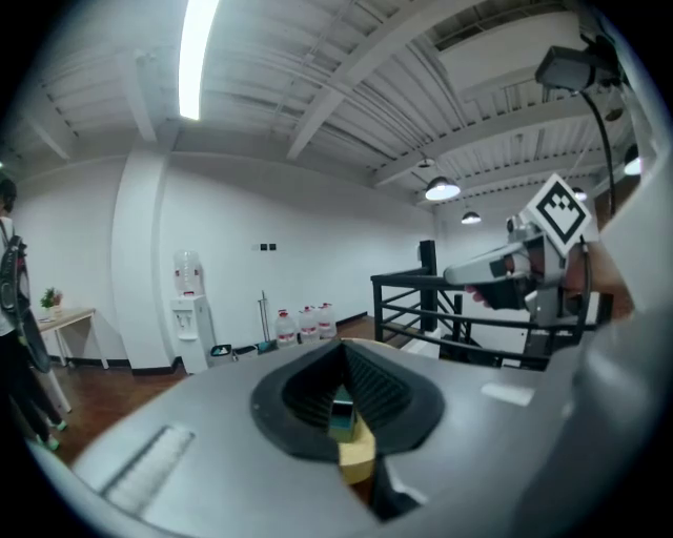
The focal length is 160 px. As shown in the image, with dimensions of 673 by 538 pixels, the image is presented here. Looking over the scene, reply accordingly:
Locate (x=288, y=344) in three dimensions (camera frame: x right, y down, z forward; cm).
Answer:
(-57.6, 95.6, 177.3)

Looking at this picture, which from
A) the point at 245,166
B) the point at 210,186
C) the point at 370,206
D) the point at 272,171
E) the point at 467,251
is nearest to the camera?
the point at 210,186

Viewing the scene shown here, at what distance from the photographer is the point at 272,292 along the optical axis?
1904 mm

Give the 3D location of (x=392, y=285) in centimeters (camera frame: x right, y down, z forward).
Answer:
(41.2, 13.9, 110.1)

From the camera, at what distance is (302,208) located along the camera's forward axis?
214.6 centimetres

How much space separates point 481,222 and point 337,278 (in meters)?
4.960

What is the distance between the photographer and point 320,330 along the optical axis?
2.105 meters

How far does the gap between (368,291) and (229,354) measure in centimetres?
236.6

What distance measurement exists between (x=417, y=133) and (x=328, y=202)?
171.8cm

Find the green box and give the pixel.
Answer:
(341, 414)

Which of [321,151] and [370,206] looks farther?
[370,206]

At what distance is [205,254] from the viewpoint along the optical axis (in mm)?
1445

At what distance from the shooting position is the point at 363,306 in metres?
2.818

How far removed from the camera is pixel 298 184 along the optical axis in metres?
2.096

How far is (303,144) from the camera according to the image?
1.670m

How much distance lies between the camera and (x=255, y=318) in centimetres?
175.9

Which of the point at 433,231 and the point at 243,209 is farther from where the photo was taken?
the point at 433,231

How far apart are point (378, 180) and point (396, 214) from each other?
1.042 meters
